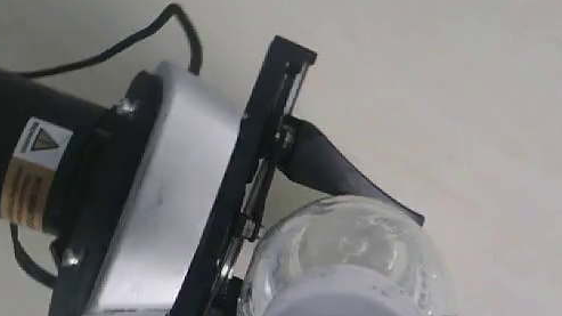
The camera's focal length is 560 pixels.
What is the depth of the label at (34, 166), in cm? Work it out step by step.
True size ≈ 3.9 cm
Edges: (16, 223), (49, 122)
Size in the image = √((49 - 16)² + (223 - 122)²) = 106 px
Distance from the camera = focal length · true size / size in the image = 560 · 3.9 / 106 = 20.6 cm
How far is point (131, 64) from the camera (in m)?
0.350
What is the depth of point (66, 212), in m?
0.198
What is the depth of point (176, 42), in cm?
34.9
